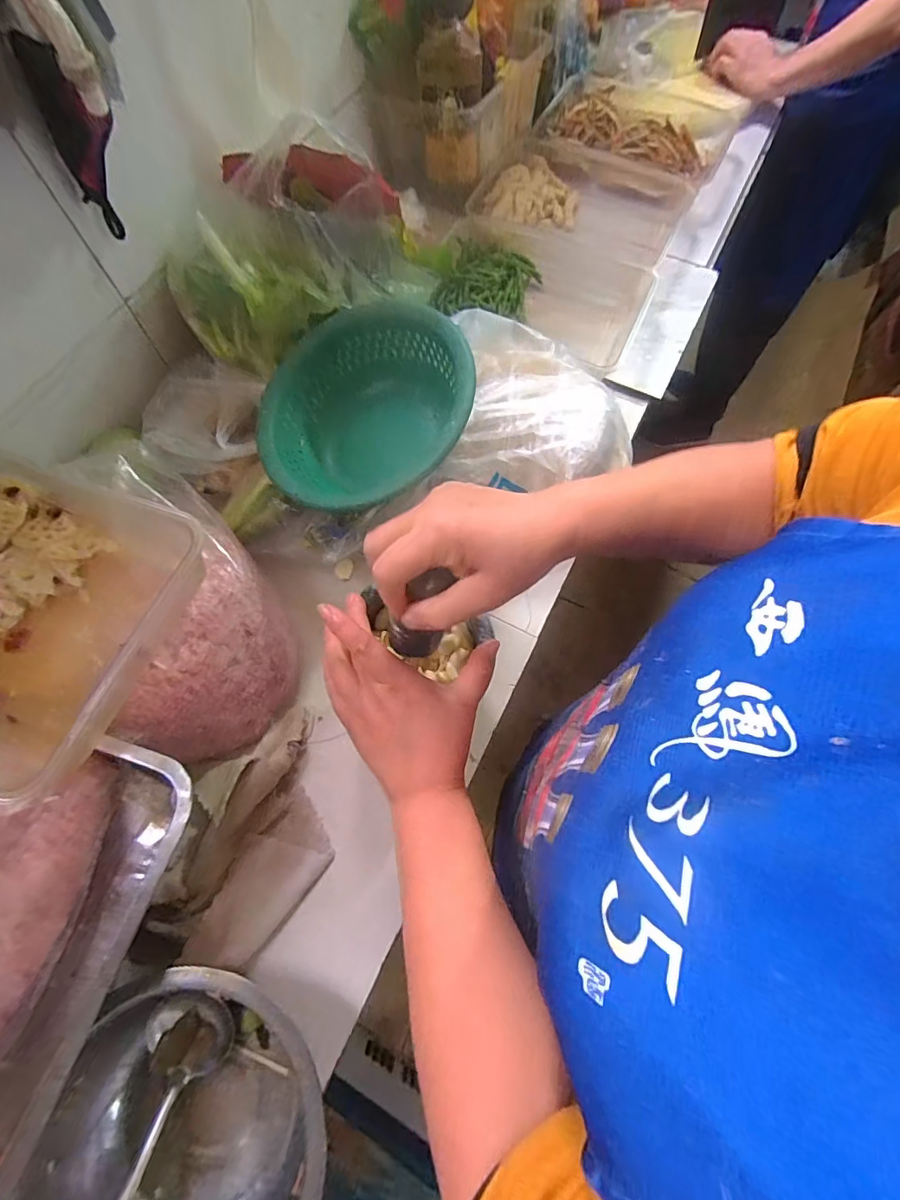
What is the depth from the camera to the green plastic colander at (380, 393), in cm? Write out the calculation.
Edge pixels: (260, 402), (474, 402)
Physical span parallel to the image plane ≈ 22.9 cm
Span in pixels = 474 − 260 = 214 px
Focal length ≈ 490 px
Depth = focal length × physical span ÷ span in pixels = 490 × 22.9 ÷ 214 = 52.4 cm
